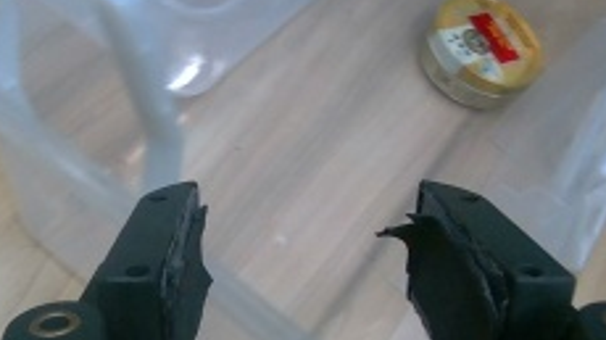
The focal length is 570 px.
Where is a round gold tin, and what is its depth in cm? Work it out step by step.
Position in the image: (480, 48)
Opposite edges: (431, 26), (535, 78)
Size in pixels = √((535 − 431)² + (78 − 26)²) = 116 px
Real size ≈ 6.7 cm
Distance from the camera = focal length × real size / size in pixels = 570 × 6.7 / 116 = 32.9 cm
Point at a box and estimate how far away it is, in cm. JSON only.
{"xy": [309, 138], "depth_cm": 29.9}
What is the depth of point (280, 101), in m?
0.30
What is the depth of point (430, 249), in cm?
10.3
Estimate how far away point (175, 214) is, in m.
0.10
